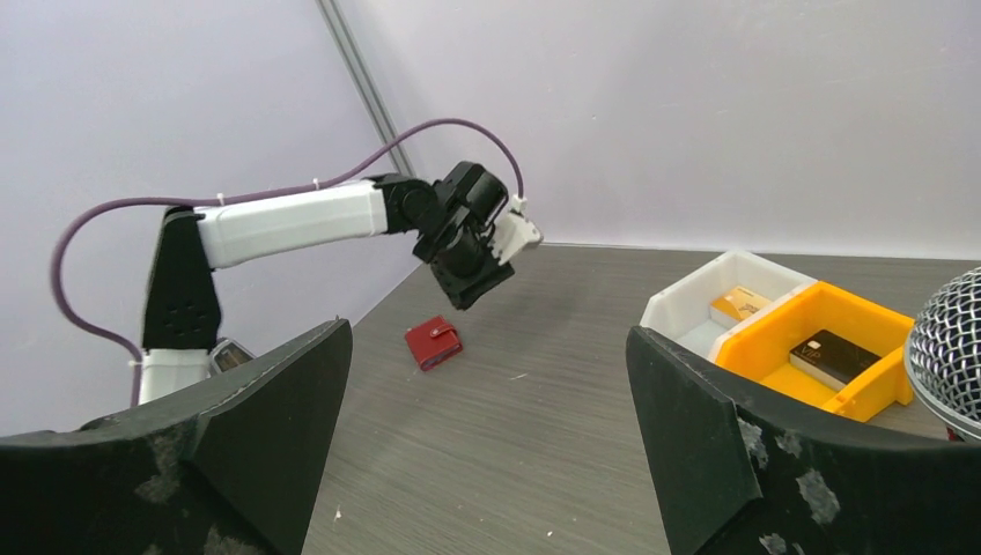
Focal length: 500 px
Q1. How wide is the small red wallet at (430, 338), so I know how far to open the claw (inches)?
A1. About 3.2 in across.

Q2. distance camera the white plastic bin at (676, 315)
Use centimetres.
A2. Looks like 64.3 cm.

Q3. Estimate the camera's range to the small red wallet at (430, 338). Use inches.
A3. 33.0 in from the camera.

